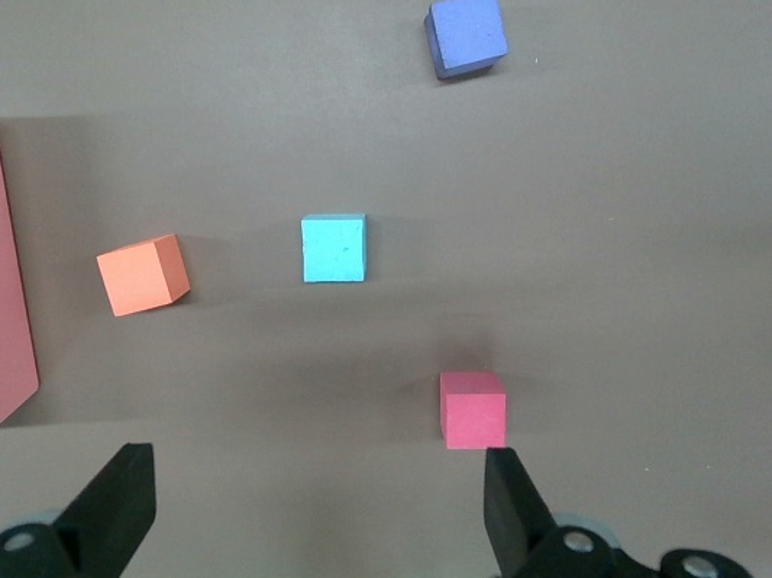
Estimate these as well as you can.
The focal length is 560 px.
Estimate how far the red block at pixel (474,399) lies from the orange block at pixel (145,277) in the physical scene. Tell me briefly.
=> About 0.341 metres apart.
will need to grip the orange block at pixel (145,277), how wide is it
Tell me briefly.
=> I'd say 0.076 metres.
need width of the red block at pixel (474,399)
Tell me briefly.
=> Something like 0.064 metres.
